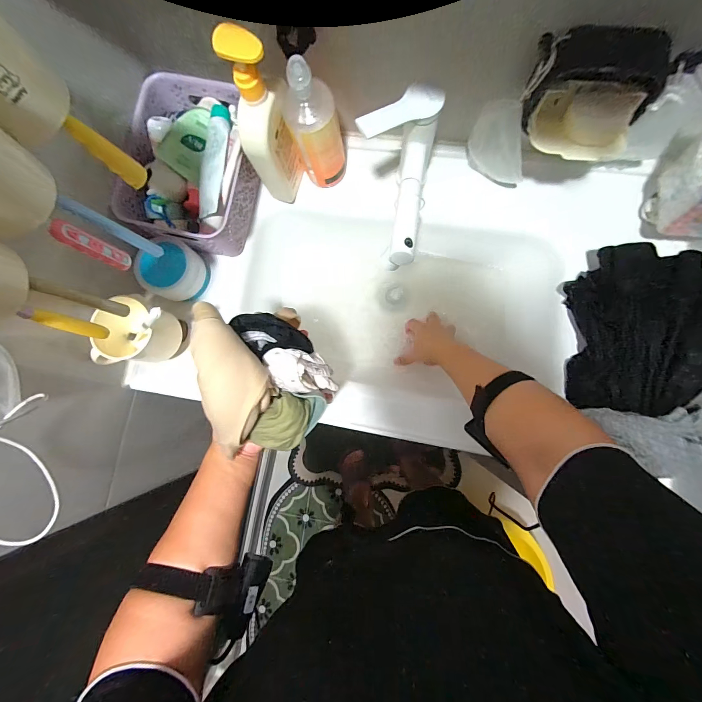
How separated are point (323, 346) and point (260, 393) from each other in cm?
33.5

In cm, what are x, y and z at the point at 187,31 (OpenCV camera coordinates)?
(-24.2, -47.3, 47.3)

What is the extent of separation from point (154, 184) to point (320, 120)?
25.6 centimetres

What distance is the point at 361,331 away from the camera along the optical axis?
0.622 metres

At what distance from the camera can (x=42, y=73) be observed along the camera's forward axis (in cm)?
21.8

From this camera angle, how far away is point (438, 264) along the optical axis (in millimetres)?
595

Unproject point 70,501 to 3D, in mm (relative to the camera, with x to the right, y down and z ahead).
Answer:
(-410, 220, 465)

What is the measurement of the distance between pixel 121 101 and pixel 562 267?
70.3 cm

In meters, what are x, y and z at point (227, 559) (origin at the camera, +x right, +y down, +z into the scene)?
(-0.123, 0.208, 0.318)

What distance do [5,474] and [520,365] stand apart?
71.1 cm

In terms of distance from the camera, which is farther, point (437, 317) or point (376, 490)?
point (376, 490)

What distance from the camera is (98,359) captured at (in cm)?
44.6

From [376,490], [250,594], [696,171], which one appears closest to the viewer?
[250,594]

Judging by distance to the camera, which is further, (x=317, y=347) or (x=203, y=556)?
(x=317, y=347)

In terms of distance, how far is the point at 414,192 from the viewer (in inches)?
15.53

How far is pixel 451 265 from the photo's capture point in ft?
1.950

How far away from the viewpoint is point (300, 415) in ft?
1.092

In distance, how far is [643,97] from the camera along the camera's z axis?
1.187ft

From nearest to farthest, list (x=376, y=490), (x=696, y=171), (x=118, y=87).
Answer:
1. (x=696, y=171)
2. (x=118, y=87)
3. (x=376, y=490)

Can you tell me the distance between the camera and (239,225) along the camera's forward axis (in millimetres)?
511

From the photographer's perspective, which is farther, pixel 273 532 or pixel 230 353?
pixel 273 532

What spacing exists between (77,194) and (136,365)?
0.847ft

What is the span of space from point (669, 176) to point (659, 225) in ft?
0.201
